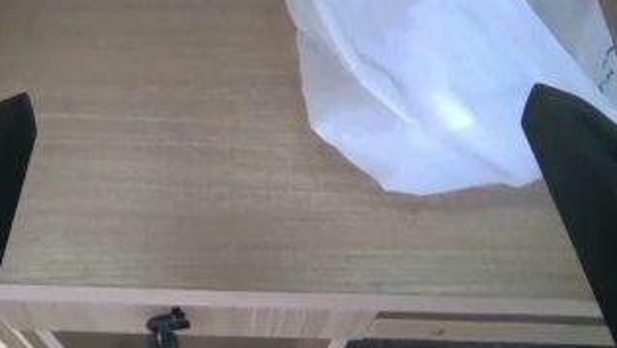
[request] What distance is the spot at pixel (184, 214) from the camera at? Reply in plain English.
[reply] The camera sees the spot at pixel (184, 214) at a depth of 42.9cm.
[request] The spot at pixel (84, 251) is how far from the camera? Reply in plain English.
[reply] The spot at pixel (84, 251) has a depth from the camera of 40.7cm.
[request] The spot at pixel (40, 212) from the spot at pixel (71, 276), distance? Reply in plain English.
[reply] The actual distance between the spot at pixel (40, 212) and the spot at pixel (71, 276) is close to 5.3cm.
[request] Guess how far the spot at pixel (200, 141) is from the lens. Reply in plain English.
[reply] The spot at pixel (200, 141) appears at a camera distance of 46.0cm.
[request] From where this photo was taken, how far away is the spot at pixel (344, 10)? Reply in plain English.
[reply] The camera is separated from the spot at pixel (344, 10) by 42.8cm.
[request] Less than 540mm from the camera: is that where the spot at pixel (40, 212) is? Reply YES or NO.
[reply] YES
